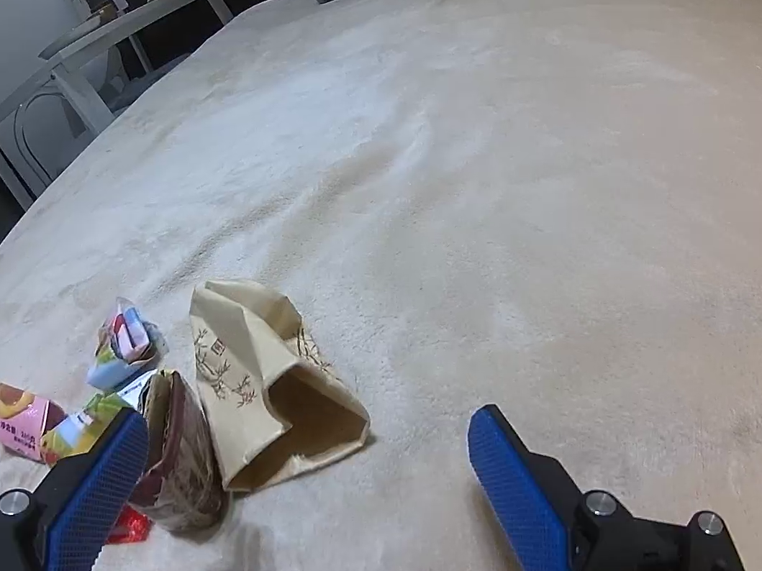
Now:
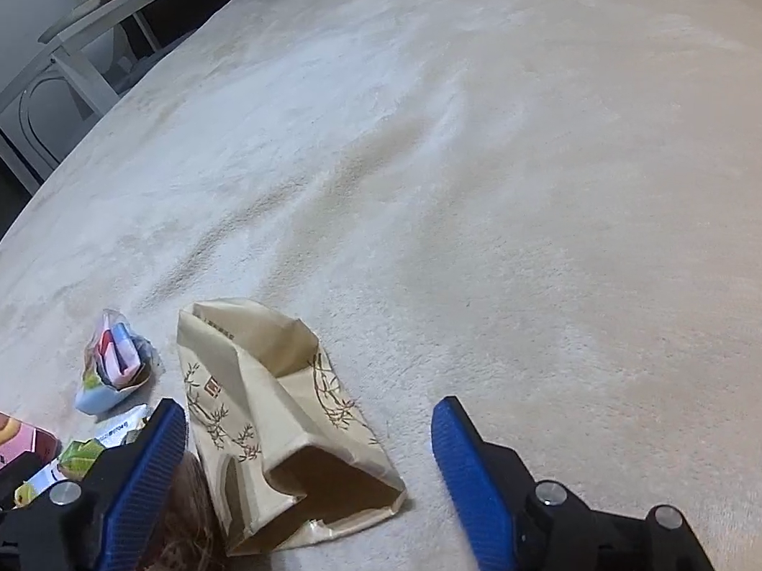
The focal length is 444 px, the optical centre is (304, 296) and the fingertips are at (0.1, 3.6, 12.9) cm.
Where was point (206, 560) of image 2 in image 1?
[207, 493]
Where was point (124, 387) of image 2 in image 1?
[135, 361]
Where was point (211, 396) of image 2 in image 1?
[216, 355]
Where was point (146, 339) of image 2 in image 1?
[153, 324]
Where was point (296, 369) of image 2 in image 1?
[284, 338]
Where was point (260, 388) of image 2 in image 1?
[265, 338]
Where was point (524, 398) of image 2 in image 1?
[464, 356]
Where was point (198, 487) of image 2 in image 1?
[202, 430]
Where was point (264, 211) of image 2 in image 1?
[257, 220]
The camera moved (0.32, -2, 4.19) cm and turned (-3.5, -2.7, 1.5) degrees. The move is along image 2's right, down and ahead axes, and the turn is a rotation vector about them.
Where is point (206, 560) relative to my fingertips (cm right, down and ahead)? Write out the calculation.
In image 1: (207, 493)
Lens distortion: too large to triangulate
Depth ≈ 12.5 cm
Right of the camera ≈ -3.2 cm
Down from the camera ≈ 8.7 cm
From the fingertips = (right, down, depth) − fingertips = (-3.2, 8.7, 12.5) − (0.1, 3.6, 12.9) = (-3.3, 5.1, -0.4) cm
Would closing now pinch that exact spot? no
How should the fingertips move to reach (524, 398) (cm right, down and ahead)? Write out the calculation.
In image 1: (464, 356)
Lens distortion: too large to triangulate
Depth ≈ 12.5 cm
Right of the camera ≈ 7.0 cm
Down from the camera ≈ 3.2 cm
From the fingertips = (right, down, depth) − fingertips = (7.0, 3.2, 12.5) − (0.1, 3.6, 12.9) = (6.9, -0.4, -0.4) cm
Would closing now pinch that exact spot? no
